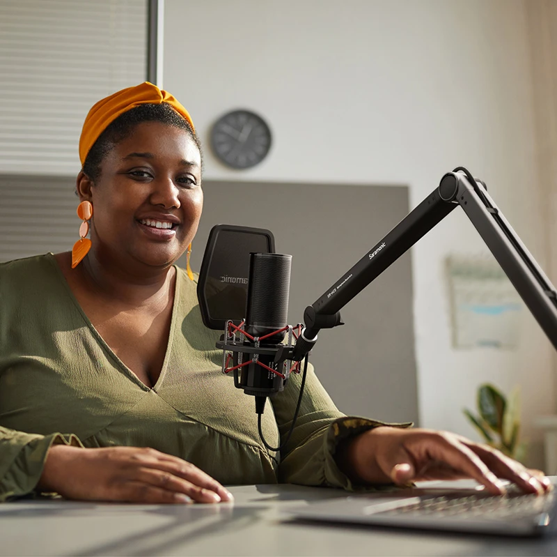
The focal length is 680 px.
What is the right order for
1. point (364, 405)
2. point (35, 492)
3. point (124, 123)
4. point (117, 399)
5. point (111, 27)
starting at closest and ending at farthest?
point (35, 492), point (117, 399), point (124, 123), point (111, 27), point (364, 405)

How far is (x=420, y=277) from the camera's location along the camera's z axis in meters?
4.13

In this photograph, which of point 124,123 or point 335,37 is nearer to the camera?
point 124,123

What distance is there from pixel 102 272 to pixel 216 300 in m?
0.31

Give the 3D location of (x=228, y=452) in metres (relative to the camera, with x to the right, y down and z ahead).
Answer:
(-0.09, 0.30, 1.17)

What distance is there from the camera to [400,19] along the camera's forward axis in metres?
4.30

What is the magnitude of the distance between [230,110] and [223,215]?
26.1 inches

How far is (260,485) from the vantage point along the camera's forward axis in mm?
1071

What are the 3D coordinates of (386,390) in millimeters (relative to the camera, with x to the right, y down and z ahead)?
(620, 642, 3916)

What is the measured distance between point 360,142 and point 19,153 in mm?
2649

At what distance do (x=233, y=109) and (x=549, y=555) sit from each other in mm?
3795

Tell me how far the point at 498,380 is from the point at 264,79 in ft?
7.64

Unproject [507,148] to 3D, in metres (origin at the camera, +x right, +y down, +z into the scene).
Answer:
(1.48, -0.83, 4.38)

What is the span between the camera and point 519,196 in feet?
14.3

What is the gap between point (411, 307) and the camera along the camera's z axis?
13.2 ft

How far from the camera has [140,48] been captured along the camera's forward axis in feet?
6.29

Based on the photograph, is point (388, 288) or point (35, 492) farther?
point (388, 288)

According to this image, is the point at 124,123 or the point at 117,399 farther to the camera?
the point at 124,123

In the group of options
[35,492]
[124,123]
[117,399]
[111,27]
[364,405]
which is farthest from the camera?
[364,405]

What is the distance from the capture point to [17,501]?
0.86m

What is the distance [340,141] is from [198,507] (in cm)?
359

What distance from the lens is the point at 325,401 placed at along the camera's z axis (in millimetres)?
1256

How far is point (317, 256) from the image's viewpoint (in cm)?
396
